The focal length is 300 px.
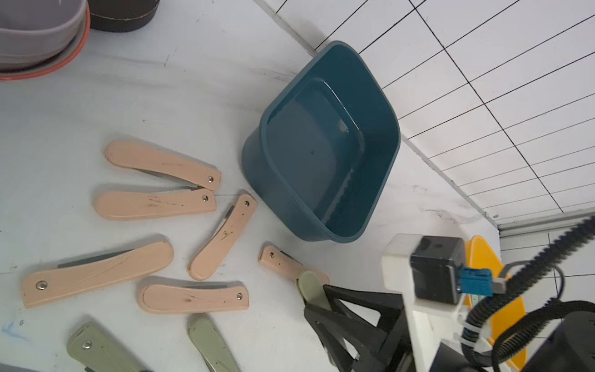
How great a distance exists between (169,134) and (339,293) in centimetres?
21.5

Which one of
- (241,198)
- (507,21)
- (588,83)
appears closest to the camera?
(241,198)

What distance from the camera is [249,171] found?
323 millimetres

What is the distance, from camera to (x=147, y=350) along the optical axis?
0.781 ft

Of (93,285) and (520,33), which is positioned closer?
(93,285)

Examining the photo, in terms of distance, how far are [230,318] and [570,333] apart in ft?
0.829

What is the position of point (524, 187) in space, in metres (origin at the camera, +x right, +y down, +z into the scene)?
(0.510, 0.006, 0.687)

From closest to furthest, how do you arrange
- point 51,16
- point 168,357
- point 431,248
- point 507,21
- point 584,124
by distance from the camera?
point 431,248
point 51,16
point 168,357
point 507,21
point 584,124

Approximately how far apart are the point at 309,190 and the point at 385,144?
0.142 m

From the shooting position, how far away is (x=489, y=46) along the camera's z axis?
1.493 ft

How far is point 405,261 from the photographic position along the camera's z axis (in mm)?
182

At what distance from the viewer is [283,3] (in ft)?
1.524

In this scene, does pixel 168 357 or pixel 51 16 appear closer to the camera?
pixel 51 16

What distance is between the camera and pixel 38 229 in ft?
0.715

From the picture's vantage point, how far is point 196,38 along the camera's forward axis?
0.349 metres

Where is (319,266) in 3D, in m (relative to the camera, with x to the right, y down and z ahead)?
(0.029, 0.096, 0.376)

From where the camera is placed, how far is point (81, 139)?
0.251 metres

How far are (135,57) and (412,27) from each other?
1.203 feet

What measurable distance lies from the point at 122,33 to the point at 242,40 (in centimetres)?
13.8

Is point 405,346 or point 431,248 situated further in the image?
point 405,346

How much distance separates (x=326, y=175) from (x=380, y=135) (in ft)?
0.360

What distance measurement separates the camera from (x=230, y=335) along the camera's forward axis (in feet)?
0.929

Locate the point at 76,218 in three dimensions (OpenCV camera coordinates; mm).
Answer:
(-168, 24, 234)
